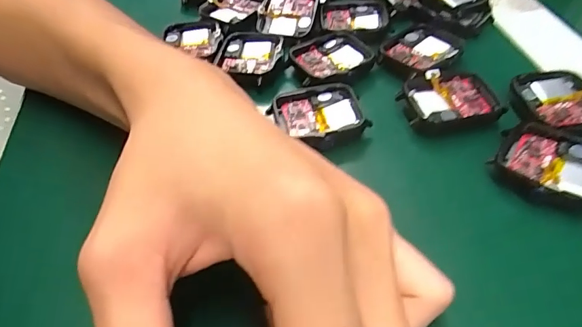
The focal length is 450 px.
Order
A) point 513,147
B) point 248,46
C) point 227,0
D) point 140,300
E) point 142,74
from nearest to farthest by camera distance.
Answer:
point 140,300, point 142,74, point 513,147, point 248,46, point 227,0

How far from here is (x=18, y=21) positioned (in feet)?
0.75

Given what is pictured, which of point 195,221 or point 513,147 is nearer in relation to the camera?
point 195,221

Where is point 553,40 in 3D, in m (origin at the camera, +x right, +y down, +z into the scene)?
(0.167, -0.078, 0.288)

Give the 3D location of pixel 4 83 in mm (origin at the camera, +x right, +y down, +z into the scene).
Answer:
(-1004, -279, 1553)

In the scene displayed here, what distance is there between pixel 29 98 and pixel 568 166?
281 mm

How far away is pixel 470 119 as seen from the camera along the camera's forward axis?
8.49 inches

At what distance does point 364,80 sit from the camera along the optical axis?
0.25 metres

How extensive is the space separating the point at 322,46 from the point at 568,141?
5.42 inches

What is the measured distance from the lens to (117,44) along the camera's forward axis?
189mm

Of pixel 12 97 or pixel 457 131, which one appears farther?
pixel 12 97

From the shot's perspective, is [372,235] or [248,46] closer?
[372,235]

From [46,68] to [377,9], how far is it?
0.657ft

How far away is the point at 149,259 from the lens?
12.3 cm

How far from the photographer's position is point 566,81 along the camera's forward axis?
0.24m

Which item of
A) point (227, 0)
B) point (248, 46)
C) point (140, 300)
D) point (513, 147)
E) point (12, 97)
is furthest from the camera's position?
point (12, 97)

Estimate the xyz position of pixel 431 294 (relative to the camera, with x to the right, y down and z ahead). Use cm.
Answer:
(4.6, 4.3, 14.5)

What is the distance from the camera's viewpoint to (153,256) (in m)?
0.12

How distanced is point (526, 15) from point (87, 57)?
270 millimetres

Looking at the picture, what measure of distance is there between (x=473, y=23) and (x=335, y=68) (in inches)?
4.05

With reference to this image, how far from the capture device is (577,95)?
226 mm

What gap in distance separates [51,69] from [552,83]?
0.26m

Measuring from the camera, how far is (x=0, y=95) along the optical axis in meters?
1.53
